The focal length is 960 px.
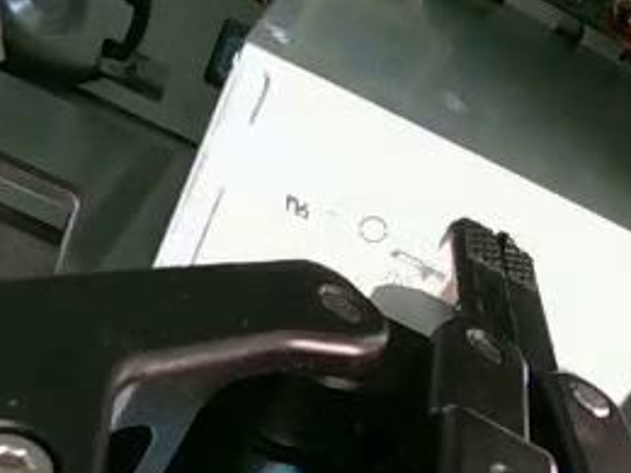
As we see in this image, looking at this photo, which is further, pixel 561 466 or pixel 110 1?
pixel 110 1

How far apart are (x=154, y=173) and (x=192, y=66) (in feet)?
0.143

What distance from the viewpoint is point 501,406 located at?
0.363 feet

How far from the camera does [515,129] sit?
0.228 m

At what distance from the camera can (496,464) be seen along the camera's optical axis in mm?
92

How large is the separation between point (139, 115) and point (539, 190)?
20.4 centimetres

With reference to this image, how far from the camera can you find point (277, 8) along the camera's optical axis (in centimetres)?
22.5

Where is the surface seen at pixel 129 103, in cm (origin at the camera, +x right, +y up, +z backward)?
(-6.7, 4.8, -36.9)

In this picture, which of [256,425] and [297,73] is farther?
[297,73]

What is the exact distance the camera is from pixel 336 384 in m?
0.112

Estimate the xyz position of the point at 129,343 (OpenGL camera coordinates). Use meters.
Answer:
(-0.017, -0.010, -0.093)

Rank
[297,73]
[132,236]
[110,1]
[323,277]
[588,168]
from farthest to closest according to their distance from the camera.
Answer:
[110,1] → [132,236] → [588,168] → [297,73] → [323,277]

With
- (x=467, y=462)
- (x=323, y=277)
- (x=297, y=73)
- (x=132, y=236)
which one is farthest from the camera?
(x=132, y=236)

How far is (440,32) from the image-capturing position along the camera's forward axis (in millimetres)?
266

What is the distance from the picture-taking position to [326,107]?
0.203 m

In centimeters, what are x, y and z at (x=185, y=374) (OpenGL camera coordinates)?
(-1.3, -1.4, -9.6)

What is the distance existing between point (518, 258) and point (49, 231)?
0.119 metres

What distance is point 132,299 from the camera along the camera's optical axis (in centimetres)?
10.1

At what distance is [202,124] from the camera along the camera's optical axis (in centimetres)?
36.8

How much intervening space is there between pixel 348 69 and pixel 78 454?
5.82 inches

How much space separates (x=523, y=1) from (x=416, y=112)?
13.3 centimetres

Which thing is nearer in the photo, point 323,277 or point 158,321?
point 158,321

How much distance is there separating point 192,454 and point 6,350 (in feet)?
0.089
